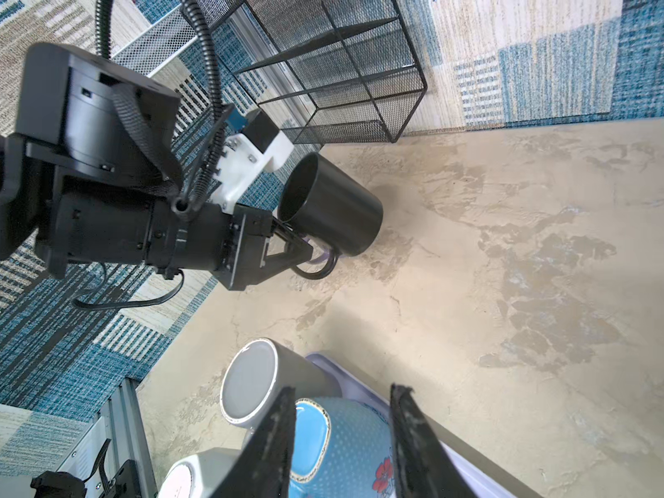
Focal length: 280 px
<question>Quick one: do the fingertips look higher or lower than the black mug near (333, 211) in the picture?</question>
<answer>lower</answer>
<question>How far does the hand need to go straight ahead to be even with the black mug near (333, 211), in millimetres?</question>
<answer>221</answer>
